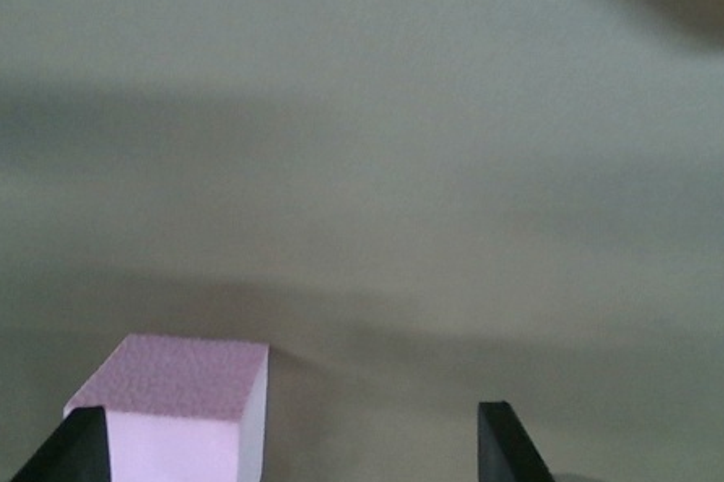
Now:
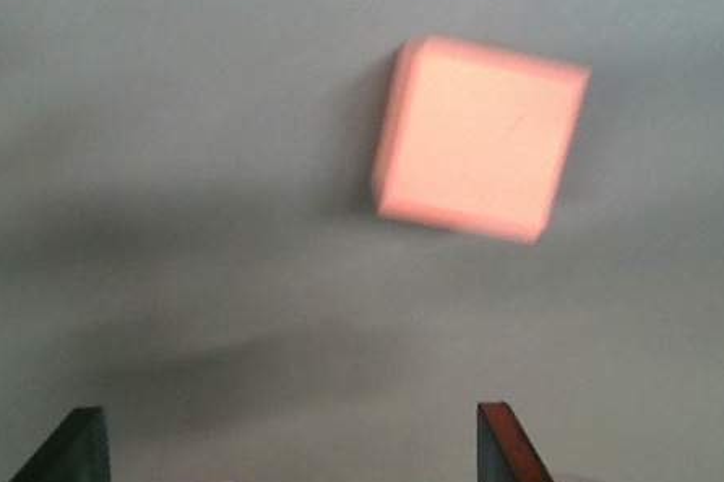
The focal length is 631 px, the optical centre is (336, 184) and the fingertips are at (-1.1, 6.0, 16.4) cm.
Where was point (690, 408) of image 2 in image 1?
out of view
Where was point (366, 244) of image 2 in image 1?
[611, 46]
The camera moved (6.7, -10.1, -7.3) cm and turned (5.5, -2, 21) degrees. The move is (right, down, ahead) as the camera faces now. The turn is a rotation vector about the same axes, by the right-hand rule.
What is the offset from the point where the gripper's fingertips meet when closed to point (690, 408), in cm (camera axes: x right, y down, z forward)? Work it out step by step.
In image 1: out of view, so can't triangulate
Depth by eye ≈ 30.3 cm
Right of the camera ≈ 17.2 cm
Down from the camera ≈ 10.9 cm
Offset = (right, down, depth) - fingertips = (17.2, 10.9, 30.3) - (-1.1, 6.0, 16.4) = (18.3, 4.9, 13.9) cm
Would the fingertips close on that exact spot? no
